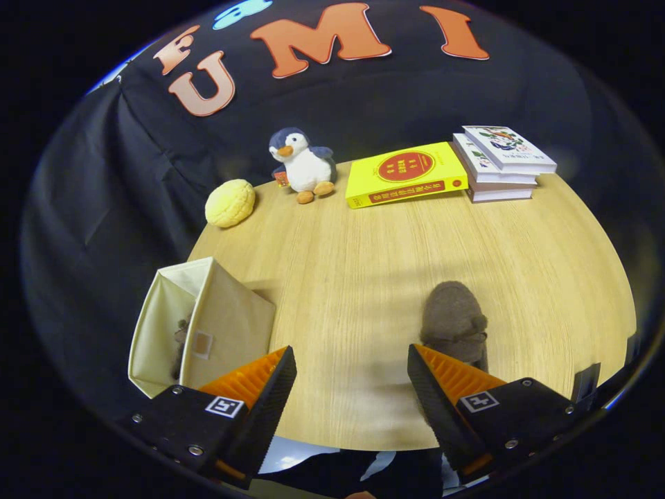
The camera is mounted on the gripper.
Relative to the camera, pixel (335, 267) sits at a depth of 42 cm.
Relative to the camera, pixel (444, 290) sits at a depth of 26 cm.
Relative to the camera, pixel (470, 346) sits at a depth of 19 cm.
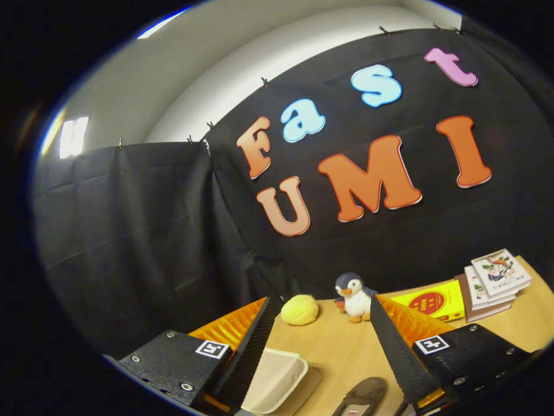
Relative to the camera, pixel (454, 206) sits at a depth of 50 cm.
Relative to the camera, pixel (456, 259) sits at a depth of 50 cm.
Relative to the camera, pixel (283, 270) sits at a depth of 119 cm.
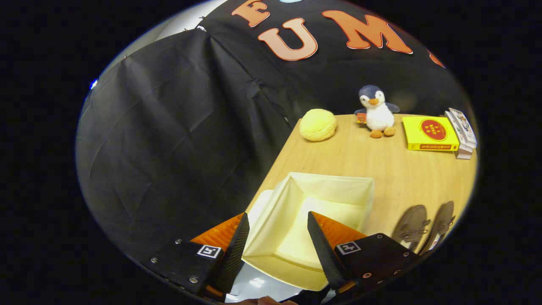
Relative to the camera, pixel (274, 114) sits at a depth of 103 cm.
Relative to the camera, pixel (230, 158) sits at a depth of 83 cm.
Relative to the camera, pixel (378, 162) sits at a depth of 39 cm.
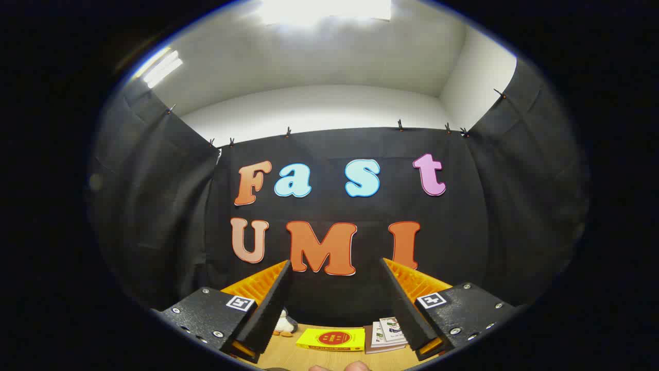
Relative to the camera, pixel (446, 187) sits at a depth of 80 cm.
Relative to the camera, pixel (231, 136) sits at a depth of 152 cm.
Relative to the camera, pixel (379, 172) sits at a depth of 91 cm.
